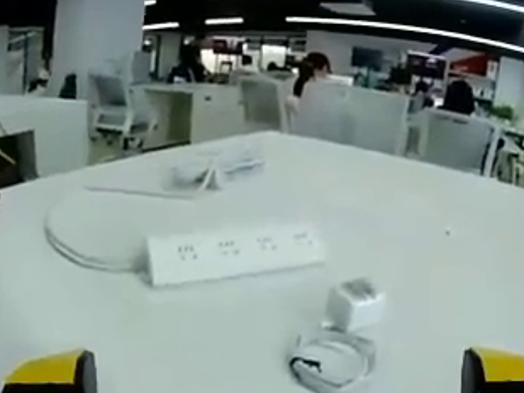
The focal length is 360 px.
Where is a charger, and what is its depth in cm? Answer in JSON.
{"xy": [353, 302], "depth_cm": 29.9}
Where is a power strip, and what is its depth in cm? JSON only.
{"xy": [236, 254], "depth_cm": 38.5}
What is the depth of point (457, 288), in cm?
38.6
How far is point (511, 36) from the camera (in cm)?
394.5
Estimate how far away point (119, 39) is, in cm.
442.7
